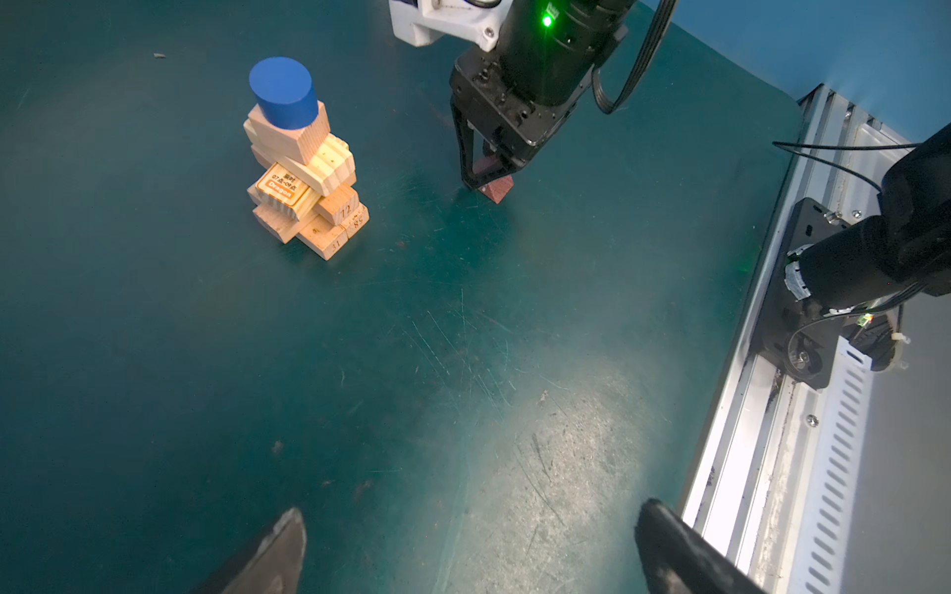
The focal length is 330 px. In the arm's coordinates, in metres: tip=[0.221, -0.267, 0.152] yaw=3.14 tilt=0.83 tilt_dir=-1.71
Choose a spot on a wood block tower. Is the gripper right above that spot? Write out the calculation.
Wood block tower: at (303, 170)
Where the gripper would land: (432, 487)
Gap right in the picture ≈ -0.086 m
Gap up in the picture ≈ 0.167 m
Picture right, in the arm's axes = (cos(yaw), sin(yaw)) = (cos(3.14), sin(3.14)) = (-1.000, 0.002)
Picture up, in the arm's axes = (-sin(yaw), cos(yaw)) = (-0.002, -1.000)
Move = gap right * picture right + gap up * picture up = -0.086 * (-1.000, 0.002) + 0.167 * (-0.002, -1.000) = (0.086, -0.167) m
New position = tip + move = (0.221, -0.267) + (0.086, -0.167) = (0.307, -0.434) m
Length of the move = sqrt(0.086^2 + (-0.167)^2) = 0.188 m
Lined up (within 0.02 m)? 0.188 >= 0.02, so no
